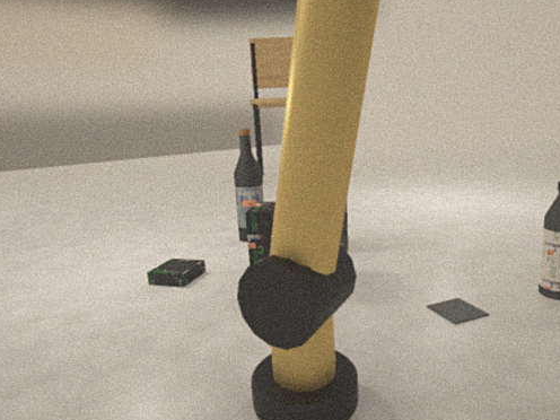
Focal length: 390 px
Operator: Estimate the depth separation of the box @ column 176, row 272 relative to the tile @ column 457, row 311.
Robot: 18.9 cm
Operator: distance camera the spot at pixel column 194, row 274
Robot: 82.0 cm
Operator: Is it the case that the spot at pixel column 280, row 181 is closer to the camera than the spot at pixel column 547, row 340? Yes or no?
Robot: yes
Operator: I'd like the distance from the camera to the spot at pixel column 337, row 390.
Robot: 39.5 cm
Operator: The spot at pixel column 361, row 43 — depth?
Robot: 31.2 cm
Operator: So how far away from us is the spot at pixel column 440, row 304 in this picture?
Robot: 62.8 cm
Operator: From where this photo was taken, how far away is the spot at pixel column 321, row 341?
Robot: 39.1 cm
